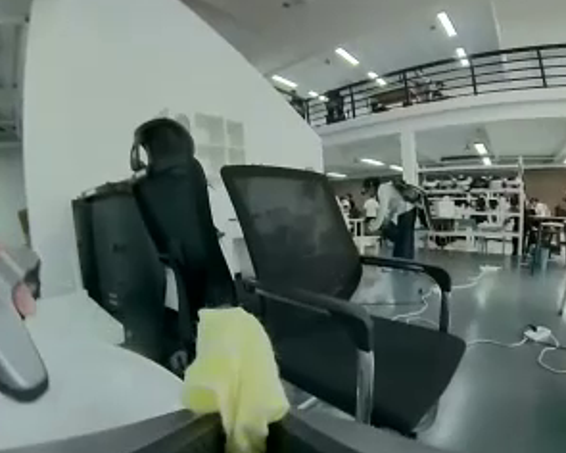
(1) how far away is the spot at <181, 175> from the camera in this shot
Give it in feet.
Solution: 2.8ft
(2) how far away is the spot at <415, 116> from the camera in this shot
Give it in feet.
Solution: 16.9ft
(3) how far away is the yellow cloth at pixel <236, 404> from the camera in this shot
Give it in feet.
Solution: 0.3ft
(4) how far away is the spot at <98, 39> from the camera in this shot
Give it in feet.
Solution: 5.5ft
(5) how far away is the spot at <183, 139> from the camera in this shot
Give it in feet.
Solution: 2.9ft
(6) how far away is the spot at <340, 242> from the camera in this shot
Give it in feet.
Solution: 3.4ft
